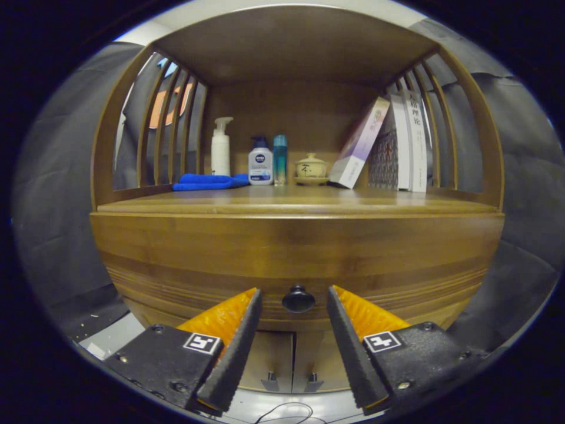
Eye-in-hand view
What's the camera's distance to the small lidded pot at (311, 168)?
About 41.5 centimetres.
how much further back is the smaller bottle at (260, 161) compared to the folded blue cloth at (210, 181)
About 8.7 centimetres.
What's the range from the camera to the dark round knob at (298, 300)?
About 13.5 centimetres.
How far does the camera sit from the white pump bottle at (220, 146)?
About 41.8 centimetres.
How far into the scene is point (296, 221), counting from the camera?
About 14.0 centimetres.
